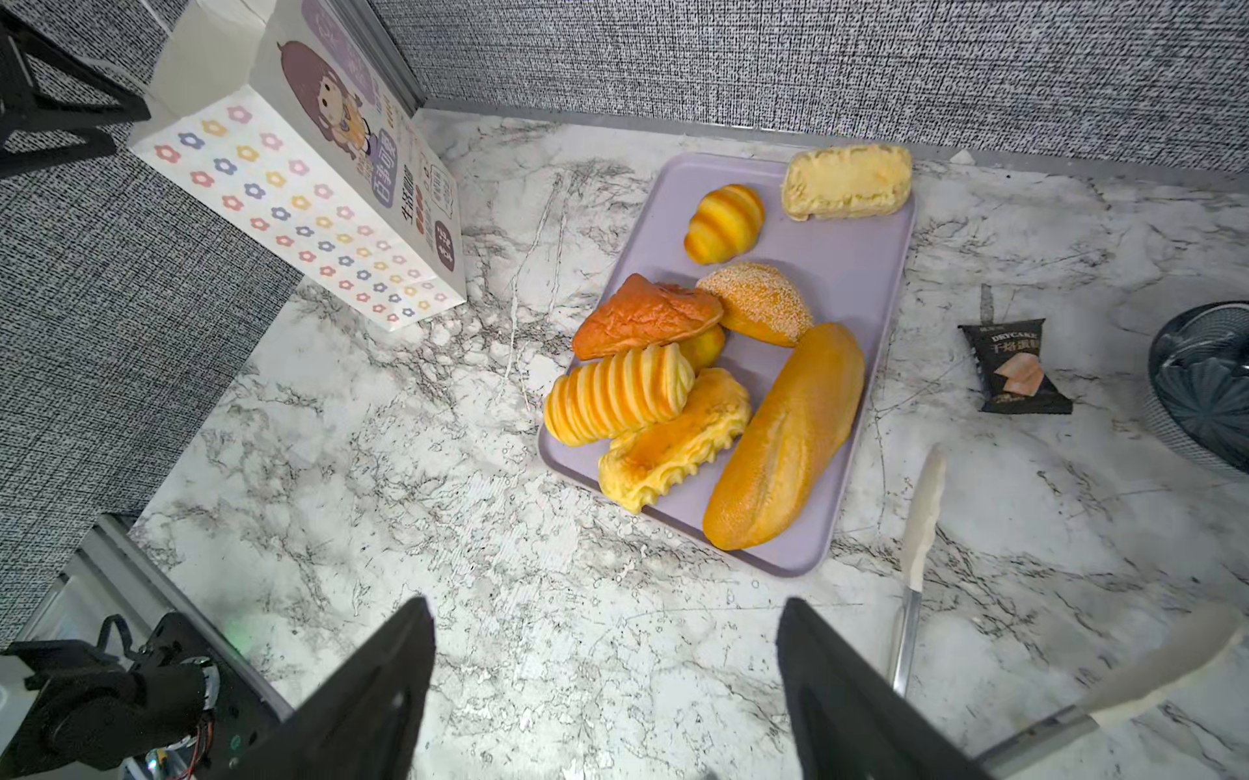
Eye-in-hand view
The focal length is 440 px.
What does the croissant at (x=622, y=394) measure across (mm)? 61 millimetres
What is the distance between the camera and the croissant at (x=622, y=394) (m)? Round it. 0.36 metres
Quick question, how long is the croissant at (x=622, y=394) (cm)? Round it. 14 centimetres
